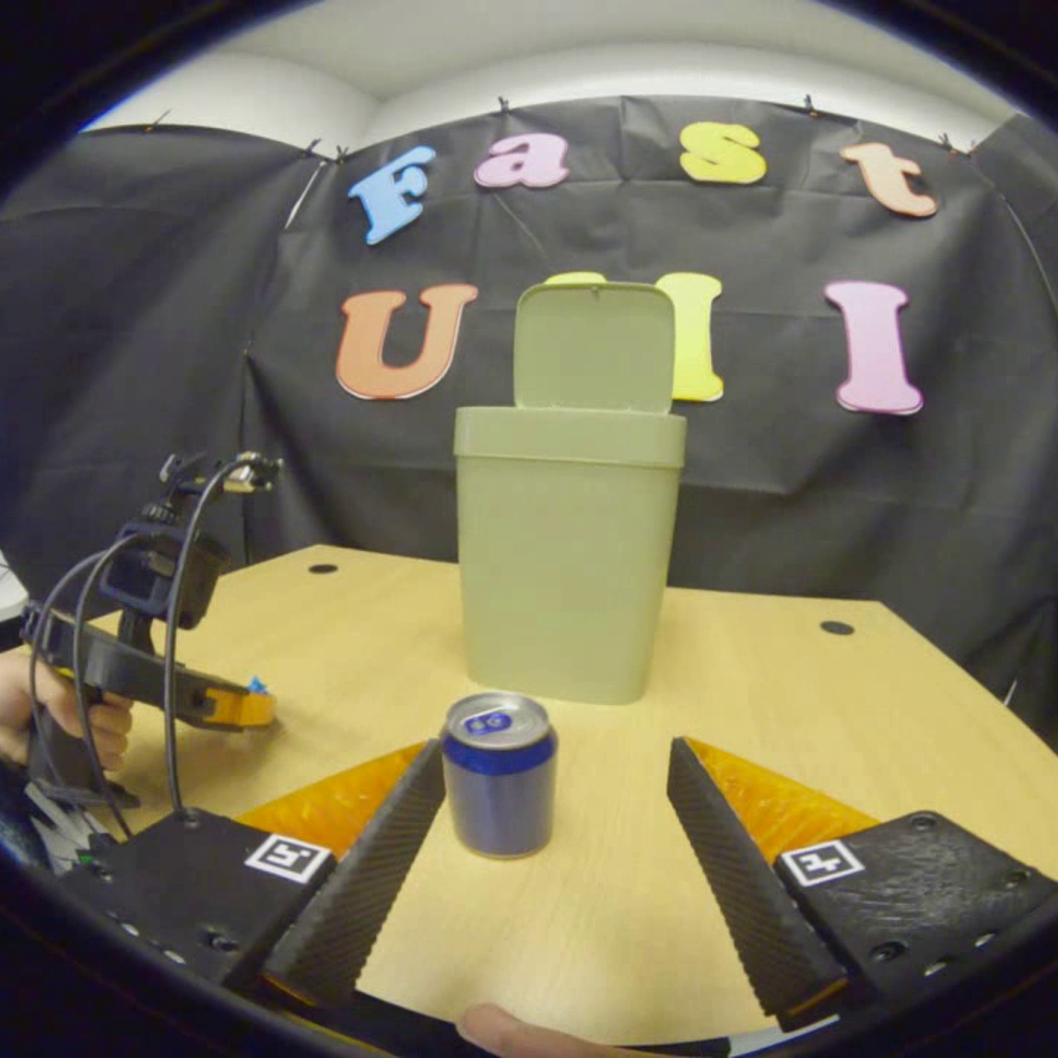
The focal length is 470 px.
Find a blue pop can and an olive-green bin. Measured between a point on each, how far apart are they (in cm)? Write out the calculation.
Blue pop can: pixel (498, 775), depth ≈ 20.4 cm
Olive-green bin: pixel (567, 573), depth ≈ 39.2 cm
Gap across the image ≈ 10.7 cm
Depth gap = 39.2 - 20.4 = 18.8 cm
Total distance = sqrt(gap across the image^2 + depth gap^2) = sqrt(10.7^2 + 18.8^2) = 21.6 cm
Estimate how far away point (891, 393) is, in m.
0.62
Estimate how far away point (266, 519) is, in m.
0.94
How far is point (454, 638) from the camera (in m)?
0.54
